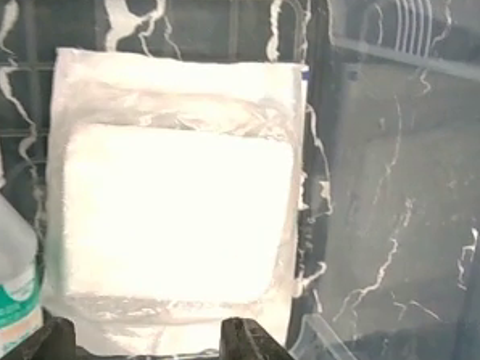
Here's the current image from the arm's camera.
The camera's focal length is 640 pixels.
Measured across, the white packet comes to 0.086 metres.
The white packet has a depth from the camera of 0.206 metres.
